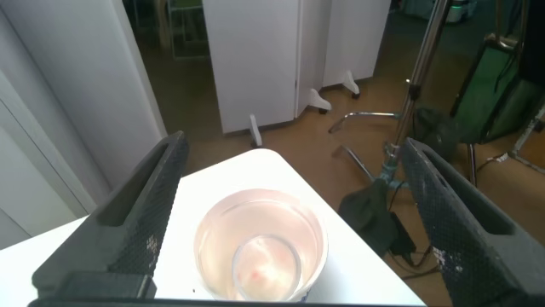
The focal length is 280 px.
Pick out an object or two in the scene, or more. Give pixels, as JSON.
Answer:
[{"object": "clear tube", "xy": [261, 272]}]

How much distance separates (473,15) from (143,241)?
12.606ft

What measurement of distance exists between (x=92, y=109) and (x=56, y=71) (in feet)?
0.437

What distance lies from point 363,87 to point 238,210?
1.853 metres

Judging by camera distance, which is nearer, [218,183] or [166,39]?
[218,183]

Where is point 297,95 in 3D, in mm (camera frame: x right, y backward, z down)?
(139, -1413, -313)

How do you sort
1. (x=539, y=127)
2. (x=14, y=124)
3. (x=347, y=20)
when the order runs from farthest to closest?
1. (x=347, y=20)
2. (x=539, y=127)
3. (x=14, y=124)

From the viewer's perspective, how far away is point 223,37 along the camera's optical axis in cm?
113.0

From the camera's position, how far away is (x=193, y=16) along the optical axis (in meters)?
2.407

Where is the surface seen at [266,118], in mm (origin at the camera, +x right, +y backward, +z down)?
(-18, -1459, -197)

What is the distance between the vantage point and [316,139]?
4.786 ft

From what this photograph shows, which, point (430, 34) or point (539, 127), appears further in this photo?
point (539, 127)

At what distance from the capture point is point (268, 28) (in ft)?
3.811

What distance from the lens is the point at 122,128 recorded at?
880 millimetres

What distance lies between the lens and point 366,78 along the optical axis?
192.6 centimetres

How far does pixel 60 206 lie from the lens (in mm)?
735

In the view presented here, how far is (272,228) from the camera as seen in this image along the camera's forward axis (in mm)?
162

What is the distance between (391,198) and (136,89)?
940mm
